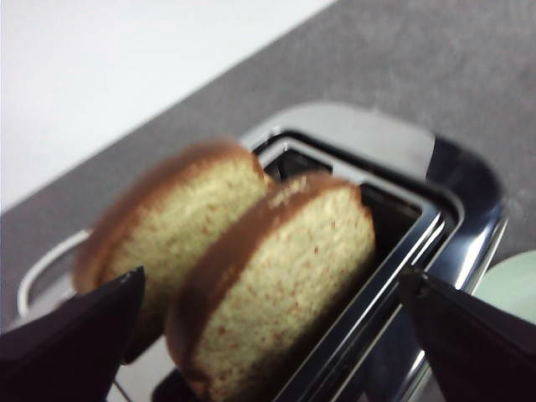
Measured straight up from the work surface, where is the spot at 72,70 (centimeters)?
approximately 12.8 cm
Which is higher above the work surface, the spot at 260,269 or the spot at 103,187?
the spot at 260,269
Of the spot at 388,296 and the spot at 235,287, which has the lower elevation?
the spot at 388,296
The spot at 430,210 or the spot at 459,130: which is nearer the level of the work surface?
the spot at 459,130
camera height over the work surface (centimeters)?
approximately 34.0 cm
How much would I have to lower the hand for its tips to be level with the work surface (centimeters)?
approximately 22.4 cm
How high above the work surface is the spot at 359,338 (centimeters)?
approximately 18.1 cm
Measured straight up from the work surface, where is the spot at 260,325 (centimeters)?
approximately 19.9 cm
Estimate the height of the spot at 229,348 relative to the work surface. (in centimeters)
approximately 20.1 cm
